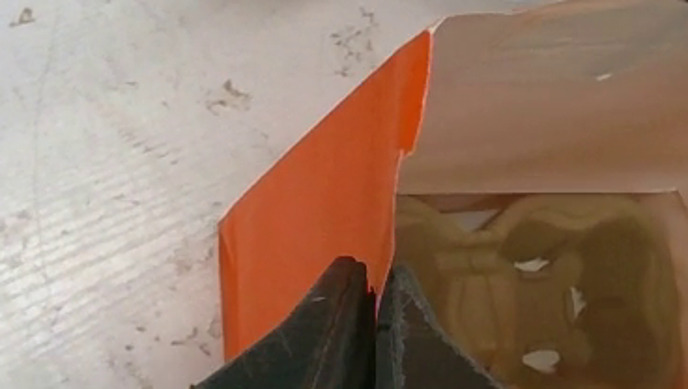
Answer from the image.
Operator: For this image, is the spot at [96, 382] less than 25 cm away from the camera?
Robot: No
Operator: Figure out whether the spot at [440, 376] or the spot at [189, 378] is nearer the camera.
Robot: spot at [440, 376]
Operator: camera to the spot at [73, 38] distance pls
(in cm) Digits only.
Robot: 37.0
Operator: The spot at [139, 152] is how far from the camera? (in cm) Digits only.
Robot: 37.0
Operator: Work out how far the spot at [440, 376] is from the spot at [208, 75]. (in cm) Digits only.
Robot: 31.2
